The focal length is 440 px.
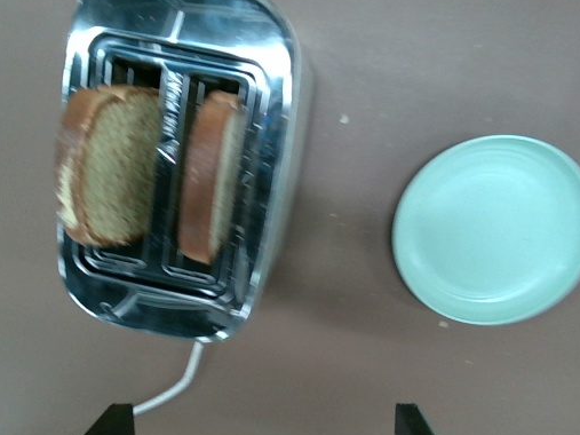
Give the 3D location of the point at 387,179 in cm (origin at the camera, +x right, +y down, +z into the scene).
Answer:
(10.2, -4.0, 46.8)

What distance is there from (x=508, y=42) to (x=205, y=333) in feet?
1.266

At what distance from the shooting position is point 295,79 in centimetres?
29.3

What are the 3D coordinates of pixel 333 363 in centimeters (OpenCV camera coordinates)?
(5.2, 17.4, 51.8)

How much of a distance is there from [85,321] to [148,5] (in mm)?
402

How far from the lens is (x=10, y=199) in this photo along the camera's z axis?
0.515 meters

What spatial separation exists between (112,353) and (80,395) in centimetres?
8.2

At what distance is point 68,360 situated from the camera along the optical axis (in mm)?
553

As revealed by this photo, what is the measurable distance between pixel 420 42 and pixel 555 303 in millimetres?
314

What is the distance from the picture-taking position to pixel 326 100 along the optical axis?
45.7 cm

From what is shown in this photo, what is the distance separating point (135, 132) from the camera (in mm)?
300

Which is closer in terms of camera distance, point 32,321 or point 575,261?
point 575,261

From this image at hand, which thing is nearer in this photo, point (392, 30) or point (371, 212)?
point (392, 30)

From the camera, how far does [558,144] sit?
444 mm

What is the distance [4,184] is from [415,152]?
0.462 meters

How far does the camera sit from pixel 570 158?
0.423 meters

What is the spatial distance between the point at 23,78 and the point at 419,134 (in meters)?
0.423

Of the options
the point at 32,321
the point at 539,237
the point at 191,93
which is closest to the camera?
the point at 191,93

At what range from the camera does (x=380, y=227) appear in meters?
0.479

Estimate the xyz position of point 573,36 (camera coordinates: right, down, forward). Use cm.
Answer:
(26.8, -17.1, 42.3)

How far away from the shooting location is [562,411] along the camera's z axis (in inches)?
19.77

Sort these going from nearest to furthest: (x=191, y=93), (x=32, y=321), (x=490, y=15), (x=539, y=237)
(x=191, y=93) < (x=490, y=15) < (x=539, y=237) < (x=32, y=321)
